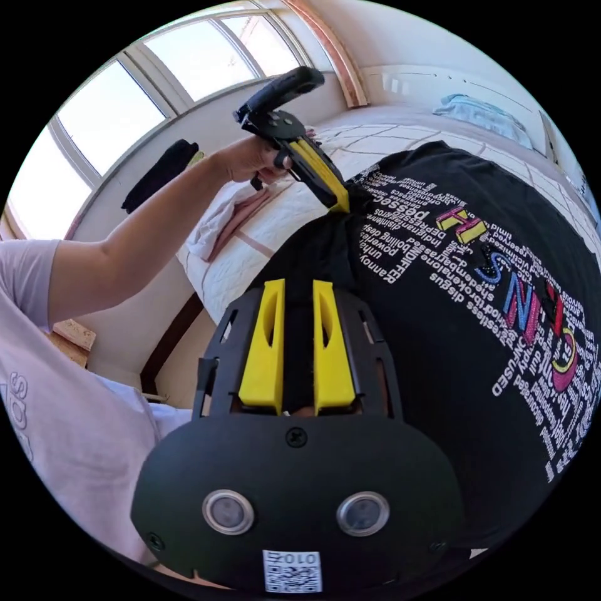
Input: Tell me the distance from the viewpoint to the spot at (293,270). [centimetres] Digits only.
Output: 22.0
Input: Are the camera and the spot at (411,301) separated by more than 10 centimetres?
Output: yep
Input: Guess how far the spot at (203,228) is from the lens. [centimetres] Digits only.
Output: 32.5
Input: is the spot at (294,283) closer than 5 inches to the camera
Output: nope
